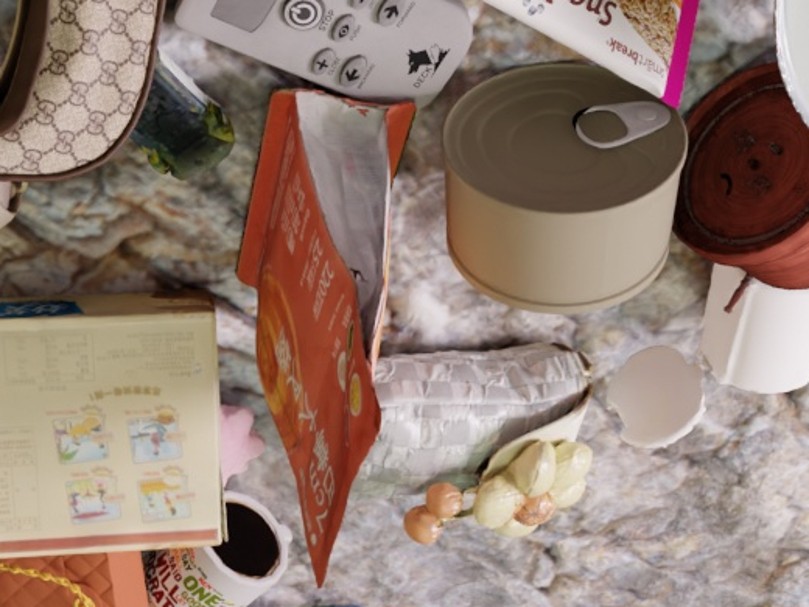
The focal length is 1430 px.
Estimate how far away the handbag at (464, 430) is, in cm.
91.8
